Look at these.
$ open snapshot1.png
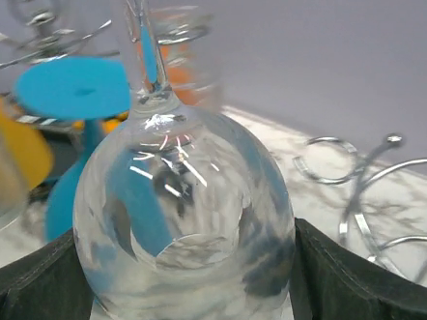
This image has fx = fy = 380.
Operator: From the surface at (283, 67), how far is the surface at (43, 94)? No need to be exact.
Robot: approximately 51 cm
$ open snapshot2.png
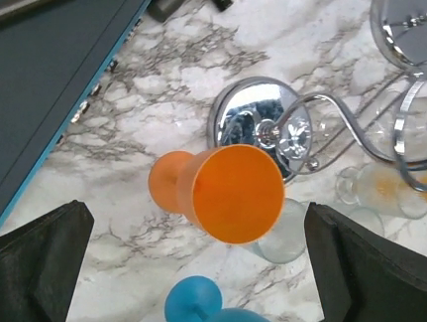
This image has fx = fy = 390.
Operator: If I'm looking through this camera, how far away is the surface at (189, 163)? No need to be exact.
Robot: approximately 34 cm
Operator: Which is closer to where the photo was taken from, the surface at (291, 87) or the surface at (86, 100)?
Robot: the surface at (86, 100)
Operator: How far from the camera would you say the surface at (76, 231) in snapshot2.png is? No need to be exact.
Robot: approximately 14 cm
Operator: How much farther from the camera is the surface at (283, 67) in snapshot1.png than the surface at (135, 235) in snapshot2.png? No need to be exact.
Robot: 21 cm
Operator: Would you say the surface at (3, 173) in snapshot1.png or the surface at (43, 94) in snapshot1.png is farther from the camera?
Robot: the surface at (3, 173) in snapshot1.png
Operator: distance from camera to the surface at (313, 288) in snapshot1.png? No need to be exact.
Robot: approximately 11 cm
